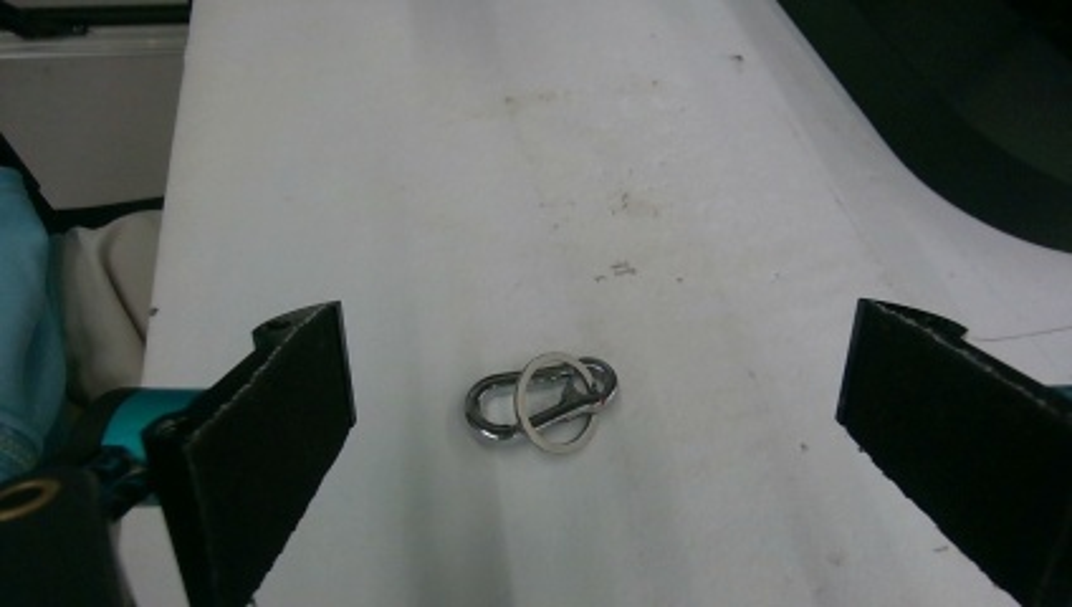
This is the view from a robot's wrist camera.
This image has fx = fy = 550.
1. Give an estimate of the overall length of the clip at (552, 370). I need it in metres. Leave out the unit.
0.040
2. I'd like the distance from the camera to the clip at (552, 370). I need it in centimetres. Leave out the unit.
17.5
